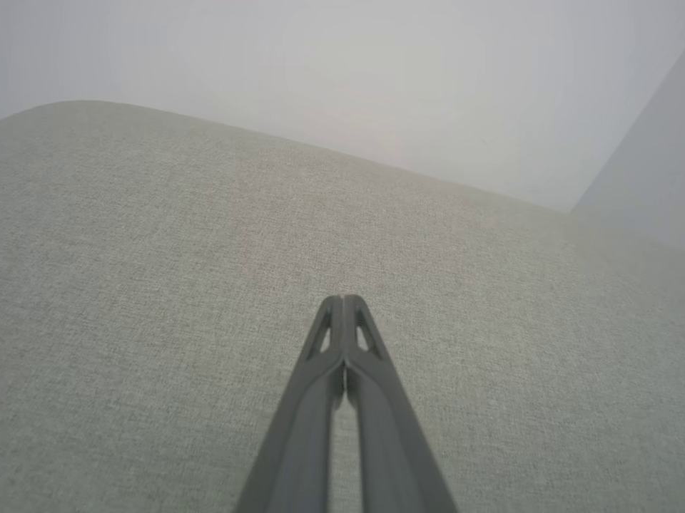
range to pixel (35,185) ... 284 mm.
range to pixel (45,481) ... 153 mm.
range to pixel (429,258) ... 311 mm.
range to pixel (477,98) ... 608 mm.
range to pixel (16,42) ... 567 mm.
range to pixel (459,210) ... 400 mm.
